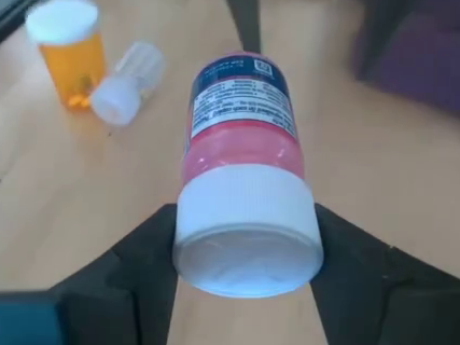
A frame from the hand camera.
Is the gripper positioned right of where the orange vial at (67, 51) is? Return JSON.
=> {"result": true}
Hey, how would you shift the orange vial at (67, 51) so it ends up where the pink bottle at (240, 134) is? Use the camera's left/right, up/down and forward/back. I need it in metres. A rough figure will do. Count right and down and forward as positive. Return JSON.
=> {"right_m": 0.10, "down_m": 0.06, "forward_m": -0.12}
